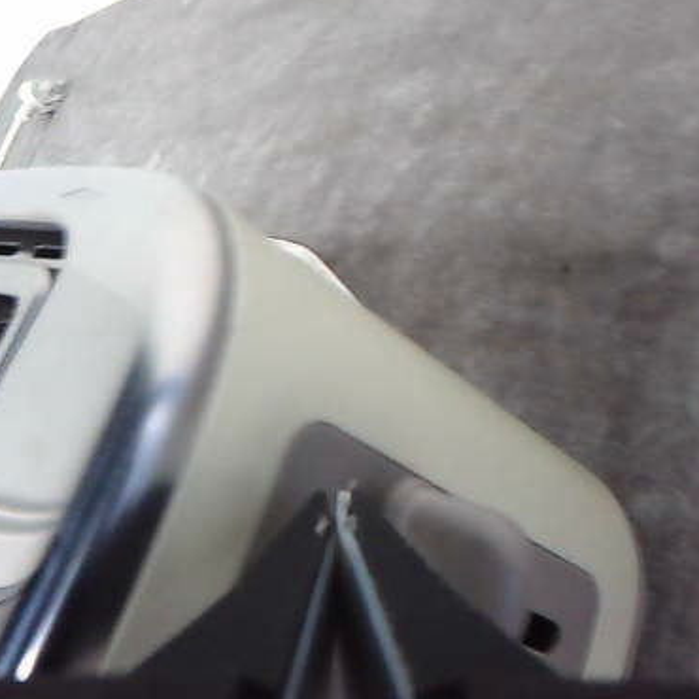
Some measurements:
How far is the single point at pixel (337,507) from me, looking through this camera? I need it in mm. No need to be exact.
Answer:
124mm
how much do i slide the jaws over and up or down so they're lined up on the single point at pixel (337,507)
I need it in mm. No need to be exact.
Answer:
1mm left; 6mm up
